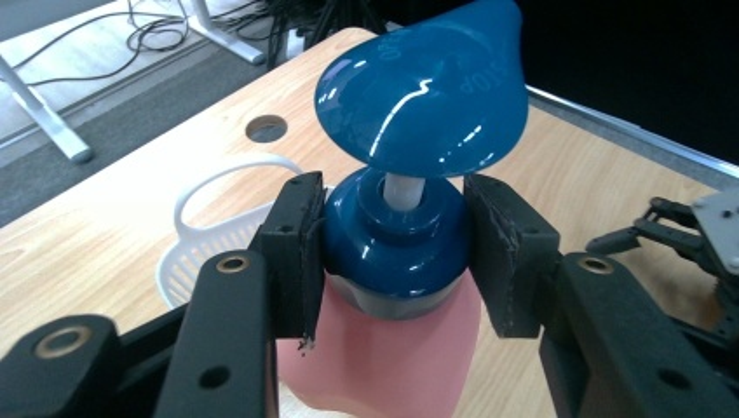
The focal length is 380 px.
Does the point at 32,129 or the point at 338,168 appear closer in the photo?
the point at 338,168

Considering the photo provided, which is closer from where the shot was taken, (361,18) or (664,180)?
(664,180)

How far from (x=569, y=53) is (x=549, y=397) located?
990 millimetres

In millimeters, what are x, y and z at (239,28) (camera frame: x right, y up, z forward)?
(-627, 872, 1815)

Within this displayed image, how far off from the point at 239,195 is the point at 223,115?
13.3cm

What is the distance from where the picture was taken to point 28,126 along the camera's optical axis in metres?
1.381

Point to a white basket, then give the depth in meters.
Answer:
(204, 235), 0.256 meters

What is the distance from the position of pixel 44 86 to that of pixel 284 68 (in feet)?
5.215

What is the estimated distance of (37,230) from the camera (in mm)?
362

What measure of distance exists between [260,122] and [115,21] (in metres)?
1.928

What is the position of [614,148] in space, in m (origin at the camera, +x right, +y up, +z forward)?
(0.284, 0.070, 0.436)

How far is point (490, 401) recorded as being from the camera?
0.911 ft

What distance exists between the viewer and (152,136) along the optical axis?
1367 millimetres

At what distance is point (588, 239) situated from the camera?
1.192ft

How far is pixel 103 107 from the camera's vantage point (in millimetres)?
1455

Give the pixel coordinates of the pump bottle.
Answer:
(410, 227)

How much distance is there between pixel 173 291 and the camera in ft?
0.795

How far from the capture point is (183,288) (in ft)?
0.840

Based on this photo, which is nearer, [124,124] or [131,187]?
[131,187]
